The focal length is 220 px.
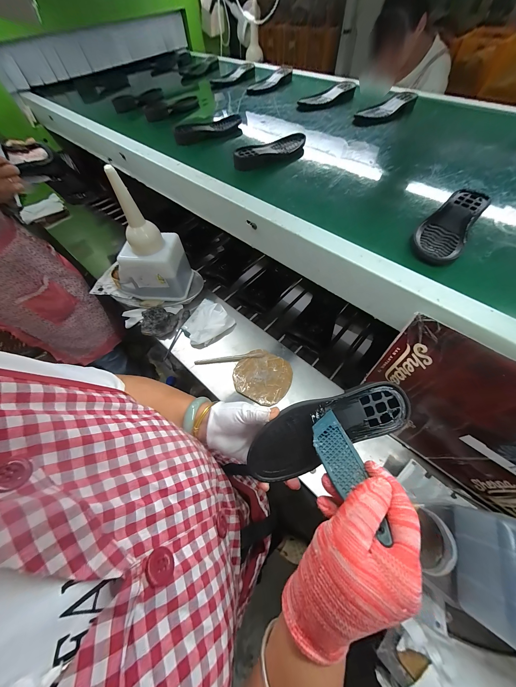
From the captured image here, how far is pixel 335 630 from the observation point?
14.4 cm

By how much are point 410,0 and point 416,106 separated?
683 mm

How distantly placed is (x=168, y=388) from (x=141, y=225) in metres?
0.45

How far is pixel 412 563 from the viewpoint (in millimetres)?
146

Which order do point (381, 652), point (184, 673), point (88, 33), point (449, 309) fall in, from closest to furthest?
point (184, 673) < point (449, 309) < point (381, 652) < point (88, 33)

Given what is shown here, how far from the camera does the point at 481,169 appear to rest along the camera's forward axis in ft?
1.59

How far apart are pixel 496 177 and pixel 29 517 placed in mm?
865

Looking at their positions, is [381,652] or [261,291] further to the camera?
[261,291]

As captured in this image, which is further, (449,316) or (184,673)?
(449,316)

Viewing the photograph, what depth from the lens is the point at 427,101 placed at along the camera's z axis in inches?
25.54

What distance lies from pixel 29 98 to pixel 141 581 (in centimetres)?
150.0

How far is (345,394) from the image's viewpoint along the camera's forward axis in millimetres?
265

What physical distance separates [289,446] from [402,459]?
419 millimetres

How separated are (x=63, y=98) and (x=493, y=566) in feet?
5.71

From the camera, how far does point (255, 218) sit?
424 millimetres

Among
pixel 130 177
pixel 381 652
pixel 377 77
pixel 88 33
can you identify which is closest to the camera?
pixel 381 652

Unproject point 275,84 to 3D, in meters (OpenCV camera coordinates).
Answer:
(0.069, -1.012, 0.866)

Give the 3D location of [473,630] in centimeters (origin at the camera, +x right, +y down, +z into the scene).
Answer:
(35.1, 46.8, 36.0)

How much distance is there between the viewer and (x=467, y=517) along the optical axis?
34.6cm

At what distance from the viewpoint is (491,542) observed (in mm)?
297

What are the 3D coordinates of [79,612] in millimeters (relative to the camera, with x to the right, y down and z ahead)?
(-117, 175, 145)

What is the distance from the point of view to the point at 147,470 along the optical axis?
213 mm

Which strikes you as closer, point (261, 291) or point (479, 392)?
point (479, 392)
